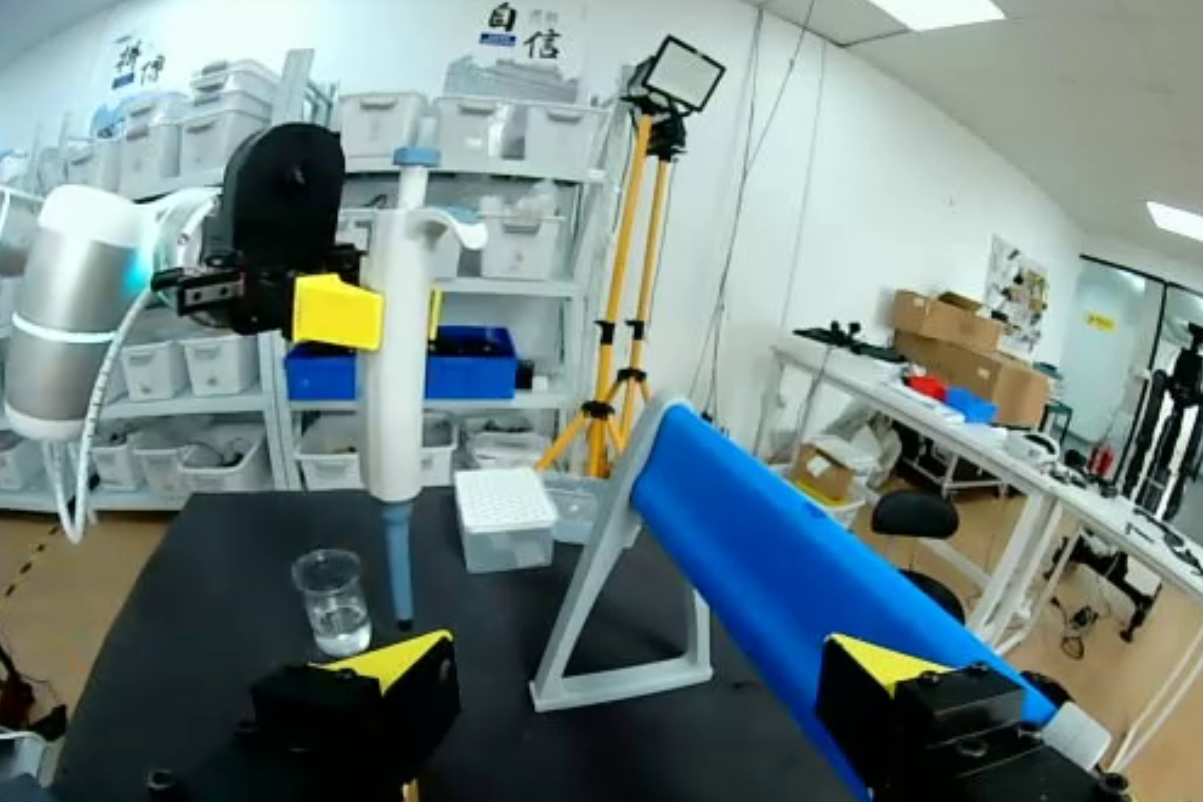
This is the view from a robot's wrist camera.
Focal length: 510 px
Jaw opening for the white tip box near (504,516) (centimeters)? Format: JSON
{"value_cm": 11.1}
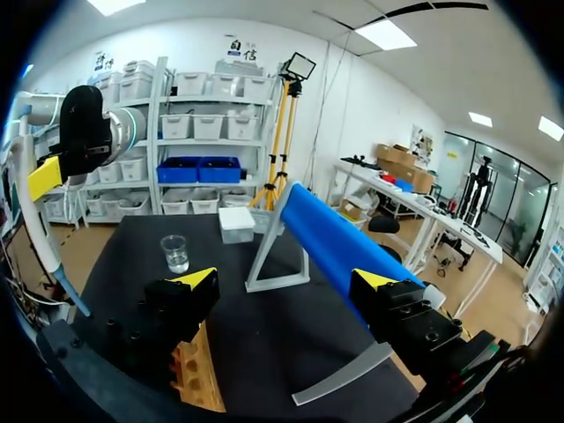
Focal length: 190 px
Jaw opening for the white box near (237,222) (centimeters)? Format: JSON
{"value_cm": 11.2}
